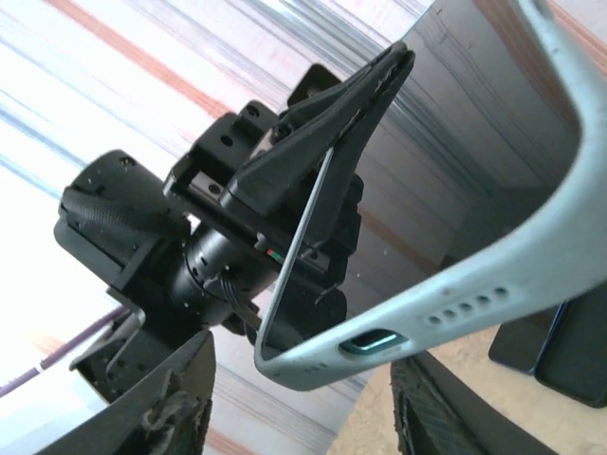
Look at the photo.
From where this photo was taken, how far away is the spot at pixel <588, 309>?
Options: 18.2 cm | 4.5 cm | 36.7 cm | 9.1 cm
36.7 cm
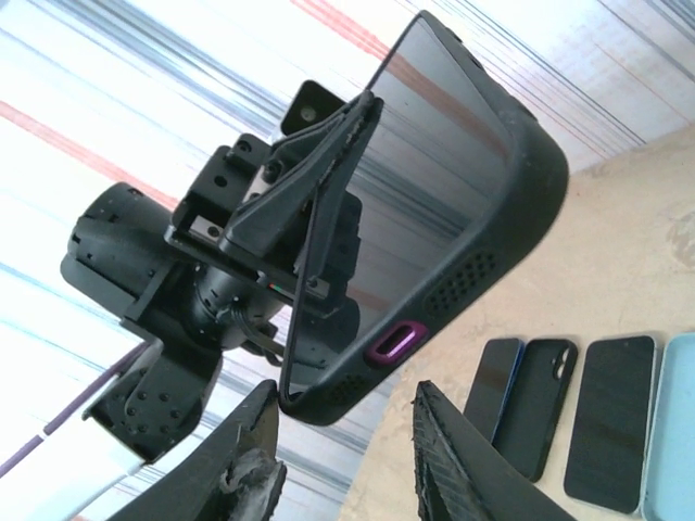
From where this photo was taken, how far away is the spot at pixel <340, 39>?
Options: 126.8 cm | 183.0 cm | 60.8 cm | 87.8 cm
60.8 cm
